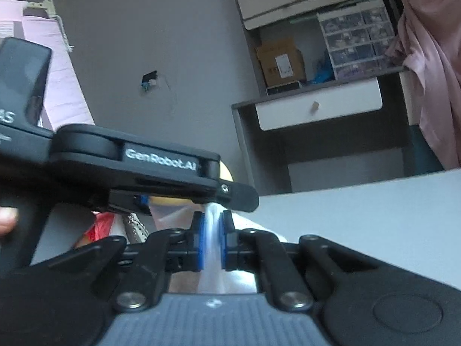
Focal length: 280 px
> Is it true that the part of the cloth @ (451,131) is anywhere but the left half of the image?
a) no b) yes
b)
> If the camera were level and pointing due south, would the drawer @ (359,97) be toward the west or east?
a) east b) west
b)
